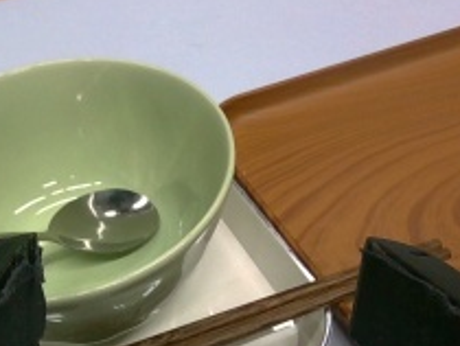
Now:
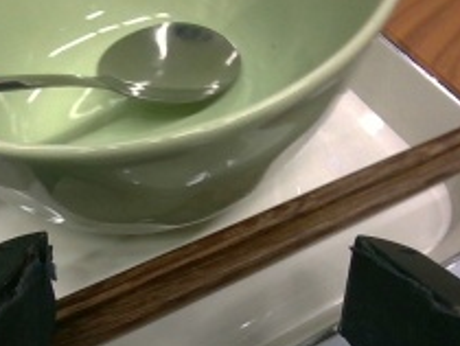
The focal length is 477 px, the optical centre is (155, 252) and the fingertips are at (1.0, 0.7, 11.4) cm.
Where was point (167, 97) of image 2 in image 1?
[99, 249]
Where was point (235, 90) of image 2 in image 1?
[151, 243]
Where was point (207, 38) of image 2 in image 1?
[134, 204]
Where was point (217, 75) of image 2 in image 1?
[139, 232]
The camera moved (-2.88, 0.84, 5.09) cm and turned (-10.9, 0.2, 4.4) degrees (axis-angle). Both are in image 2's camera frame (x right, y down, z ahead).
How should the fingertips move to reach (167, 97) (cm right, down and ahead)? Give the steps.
In image 1: (99, 249)
Lens distortion: small
Corrected for the turn = (99, 249) rotated by (10.9, -0.2, -4.4) degrees = (93, 162)
Shift in x = 93 - 167 = -74 px
Pixels from centre = 93 - 155 = -62 px
Depth = (focal length · move right - pixels from centre · move ahead) / shift = (477 · (-2.88) - (-62) · 5.09) / (-74) = (-1373.76 - (-315.58)) / (-74) = -1058.18 / (-74) = 14.3 cm
Right of the camera = (x - centre x) · depth / focal length = (167 - 155) · 14.3 / 477 = 0.4 cm
Down from the camera = (y - centre y) · depth / focal length = (97 - 252) · 14.3 / 477 = -4.6 cm
Offset = (right, down, depth) - fingertips = (0.4, -4.6, 14.3) - (1.0, 0.7, 11.4) = (-0.6, -5.3, 2.9) cm
Between the fingers? no
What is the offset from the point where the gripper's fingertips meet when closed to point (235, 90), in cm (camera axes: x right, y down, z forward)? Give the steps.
In image 1: (151, 243)
Lens distortion: small
Corrected for the turn = (151, 243) rotated by (10.9, -0.2, -4.4) degrees = (145, 151)
Shift in x = 145 - 235 = -90 px
Pixels from centre = 145 - 155 = -10 px
Depth = (focal length · move right - pixels from centre · move ahead) / shift = (477 · (-2.88) - (-10) · 5.09) / (-90) = (-1373.76 - (-50.9)) / (-90) = -1322.86 / (-90) = 14.7 cm
Right of the camera = (x - centre x) · depth / focal length = (235 - 155) · 14.7 / 477 = 2.5 cm
Down from the camera = (y - centre y) · depth / focal length = (90 - 252) · 14.7 / 477 = -5.0 cm
Offset = (right, down, depth) - fingertips = (2.5, -5.0, 14.7) - (1.0, 0.7, 11.4) = (1.5, -5.7, 3.3) cm
Between the fingers? no
